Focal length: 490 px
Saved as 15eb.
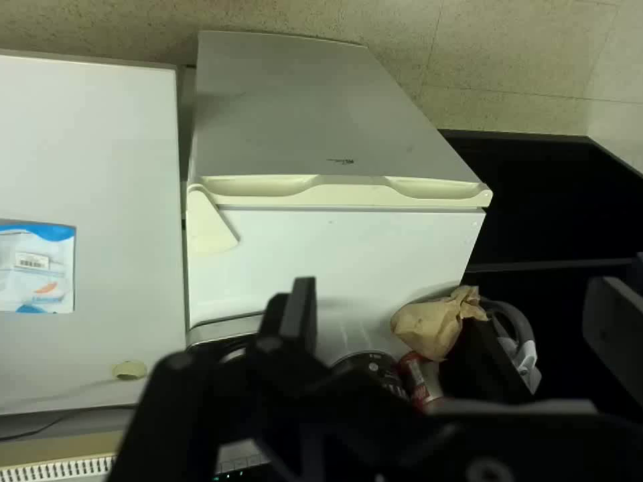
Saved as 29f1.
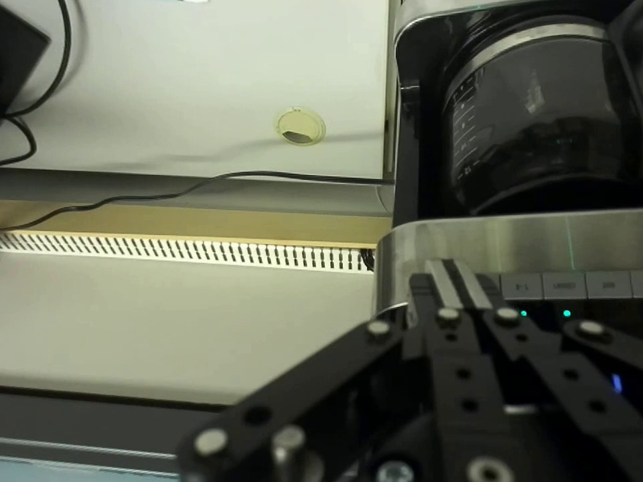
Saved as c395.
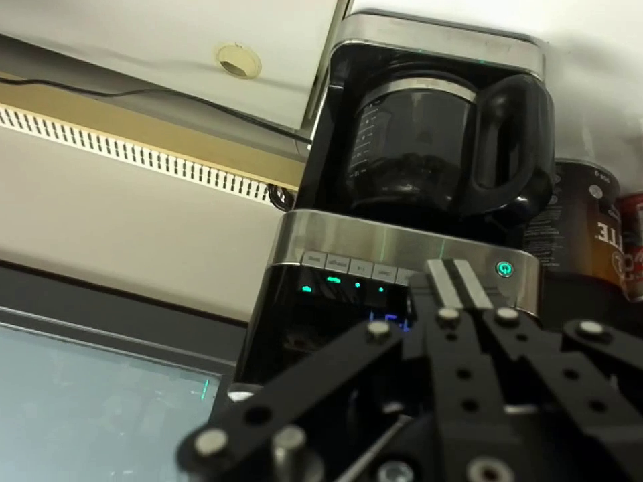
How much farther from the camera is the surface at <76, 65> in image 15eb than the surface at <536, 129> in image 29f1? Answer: 45.8cm
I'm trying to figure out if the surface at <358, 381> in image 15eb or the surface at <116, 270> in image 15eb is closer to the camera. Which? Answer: The surface at <358, 381> in image 15eb
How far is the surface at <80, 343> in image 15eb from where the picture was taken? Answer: ~104.3cm
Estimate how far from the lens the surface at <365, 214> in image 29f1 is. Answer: ~76.4cm
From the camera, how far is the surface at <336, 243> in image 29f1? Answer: ~67.8cm
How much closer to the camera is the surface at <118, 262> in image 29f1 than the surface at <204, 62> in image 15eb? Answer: 29.1cm
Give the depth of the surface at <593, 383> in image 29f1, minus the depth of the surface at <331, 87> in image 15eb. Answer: -94.8cm
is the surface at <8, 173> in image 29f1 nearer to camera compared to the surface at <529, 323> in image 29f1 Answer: No
